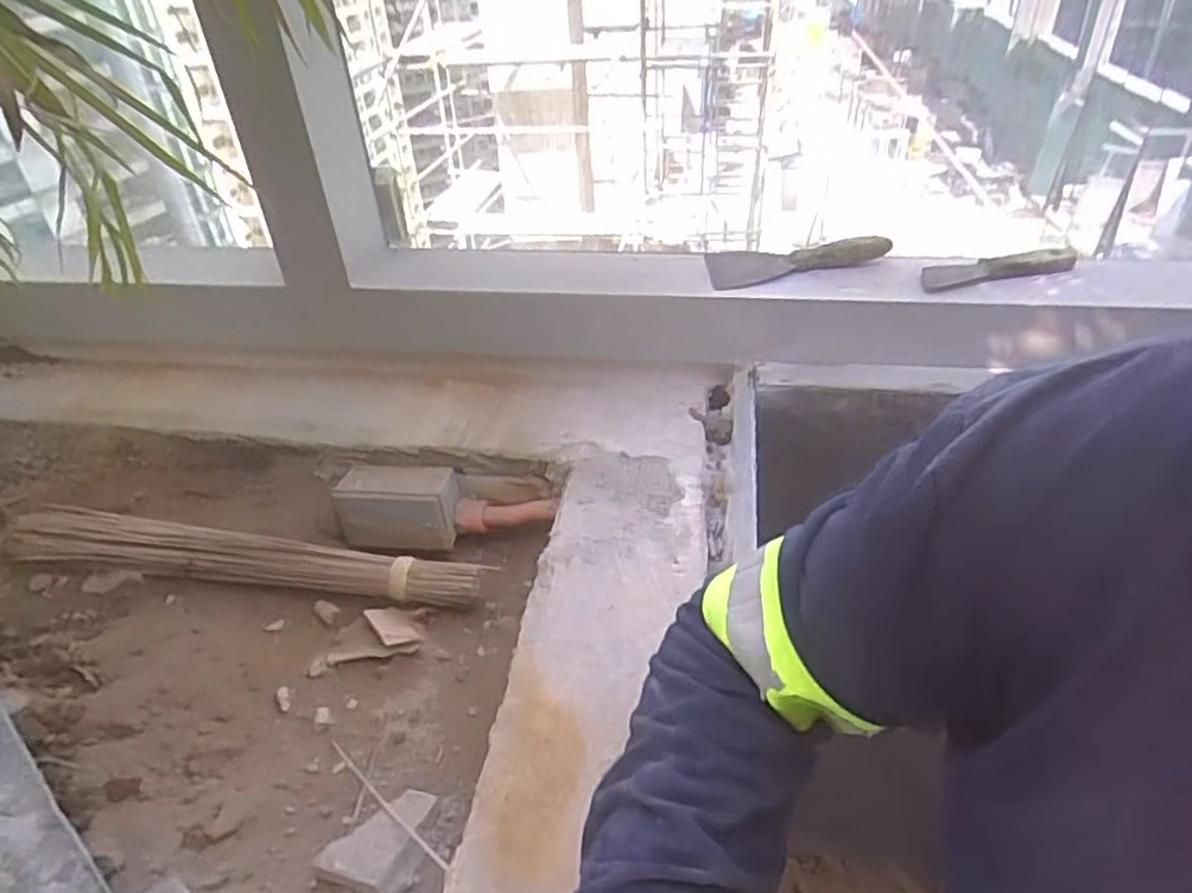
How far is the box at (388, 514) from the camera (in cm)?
76.6
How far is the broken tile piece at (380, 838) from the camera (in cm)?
51.3
